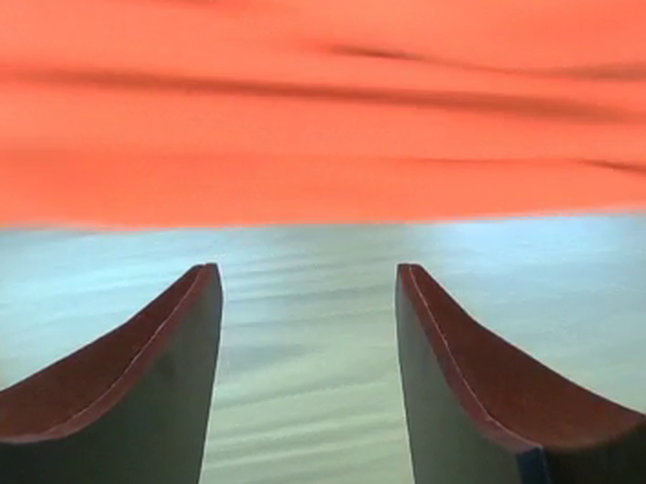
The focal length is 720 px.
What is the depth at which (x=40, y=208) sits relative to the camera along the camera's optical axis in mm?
240

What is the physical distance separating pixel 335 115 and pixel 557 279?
0.095 metres

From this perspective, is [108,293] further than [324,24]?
Yes

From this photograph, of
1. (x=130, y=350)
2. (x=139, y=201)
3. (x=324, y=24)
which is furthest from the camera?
(x=139, y=201)

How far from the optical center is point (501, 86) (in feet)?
0.728

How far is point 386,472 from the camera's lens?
0.901 ft

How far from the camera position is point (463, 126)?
8.92 inches

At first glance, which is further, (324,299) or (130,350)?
(324,299)

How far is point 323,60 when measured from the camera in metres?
0.220

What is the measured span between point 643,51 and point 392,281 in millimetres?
109

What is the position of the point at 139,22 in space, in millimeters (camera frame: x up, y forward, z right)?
(68, 217, -57)

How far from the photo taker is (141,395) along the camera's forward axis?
0.303 feet

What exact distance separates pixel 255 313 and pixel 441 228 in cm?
7.1

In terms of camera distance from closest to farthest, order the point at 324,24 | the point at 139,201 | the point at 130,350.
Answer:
1. the point at 130,350
2. the point at 324,24
3. the point at 139,201

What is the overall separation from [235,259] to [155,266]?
1.09 inches

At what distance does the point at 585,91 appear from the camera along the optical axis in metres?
0.222

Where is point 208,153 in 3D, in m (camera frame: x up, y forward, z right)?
(0.029, 0.232, -0.037)

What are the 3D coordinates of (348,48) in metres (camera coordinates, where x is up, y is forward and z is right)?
(0.060, 0.219, 0.008)

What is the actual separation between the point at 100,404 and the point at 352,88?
160mm

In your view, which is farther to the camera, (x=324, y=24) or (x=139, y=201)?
(x=139, y=201)

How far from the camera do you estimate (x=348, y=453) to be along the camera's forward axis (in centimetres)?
27.2

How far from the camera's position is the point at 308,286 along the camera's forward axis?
0.248 metres

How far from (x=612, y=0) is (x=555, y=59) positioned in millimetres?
24
